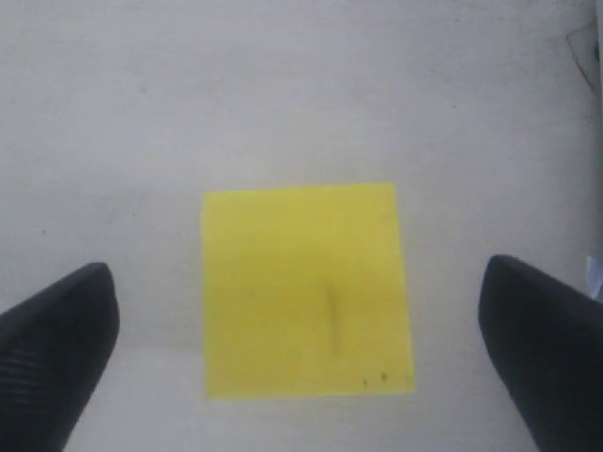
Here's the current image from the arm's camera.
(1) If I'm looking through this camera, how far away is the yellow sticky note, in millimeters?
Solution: 144 mm
